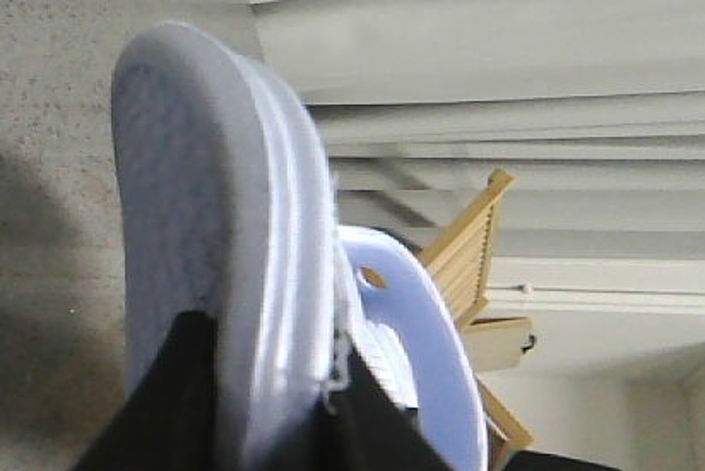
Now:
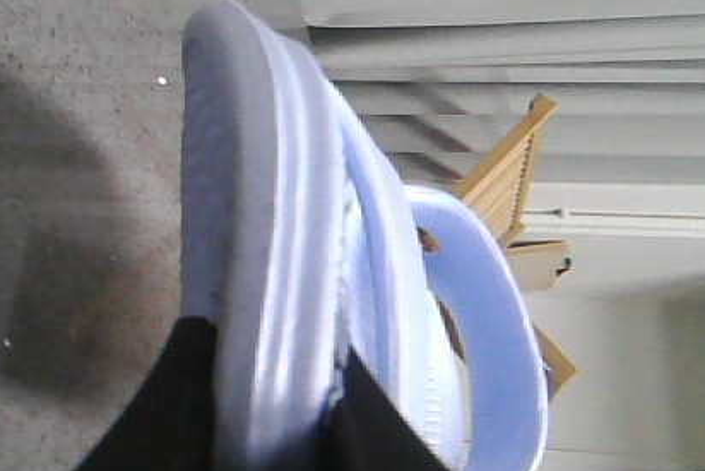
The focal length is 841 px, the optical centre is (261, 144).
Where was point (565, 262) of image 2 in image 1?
[529, 340]
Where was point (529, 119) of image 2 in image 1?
[488, 192]
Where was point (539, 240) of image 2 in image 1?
[503, 317]
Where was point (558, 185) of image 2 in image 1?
[521, 260]
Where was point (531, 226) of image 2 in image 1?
[494, 302]
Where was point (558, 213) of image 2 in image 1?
[521, 288]
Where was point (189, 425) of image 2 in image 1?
on the gripper
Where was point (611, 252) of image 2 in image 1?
[575, 331]
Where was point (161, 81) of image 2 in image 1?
hidden
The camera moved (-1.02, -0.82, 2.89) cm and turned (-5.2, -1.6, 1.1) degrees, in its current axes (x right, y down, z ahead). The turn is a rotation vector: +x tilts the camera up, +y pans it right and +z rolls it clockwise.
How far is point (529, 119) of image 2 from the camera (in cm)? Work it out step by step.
Match in image 1: (488, 192)
Lens distortion: small
Corrected for the turn = (488, 192) rotated by (5.2, 1.6, -1.1) degrees = (513, 111)
Disparity in x = 513 − 529 = -16 px
Pixels from centre = 513 − 261 = 252 px
Depth = (focal length × move right − pixels from centre × move ahead) / disparity = (841 × (-1.02) − 252 × 2.89) / (-16) = (-857.82 − 728.28) / (-16) = -1586.1 / (-16) = 99.1 cm
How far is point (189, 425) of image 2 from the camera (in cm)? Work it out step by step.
Match in image 1: it moves with the camera, so can't triangulate
Depth by eye ≈ 8.5 cm
